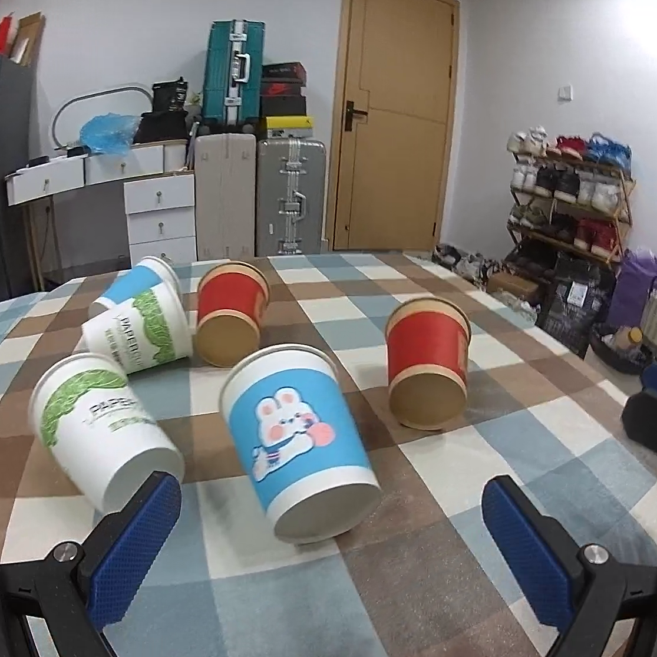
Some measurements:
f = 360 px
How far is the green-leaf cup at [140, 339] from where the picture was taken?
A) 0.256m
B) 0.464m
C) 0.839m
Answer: A
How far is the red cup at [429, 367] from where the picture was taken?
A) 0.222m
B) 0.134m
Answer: A
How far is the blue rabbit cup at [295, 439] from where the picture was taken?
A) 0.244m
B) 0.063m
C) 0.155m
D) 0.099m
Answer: C
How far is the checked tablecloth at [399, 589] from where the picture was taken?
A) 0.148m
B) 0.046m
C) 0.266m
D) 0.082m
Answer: A
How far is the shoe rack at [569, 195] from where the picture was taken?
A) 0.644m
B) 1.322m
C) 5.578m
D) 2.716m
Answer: B
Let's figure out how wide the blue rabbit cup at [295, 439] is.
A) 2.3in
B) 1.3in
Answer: A
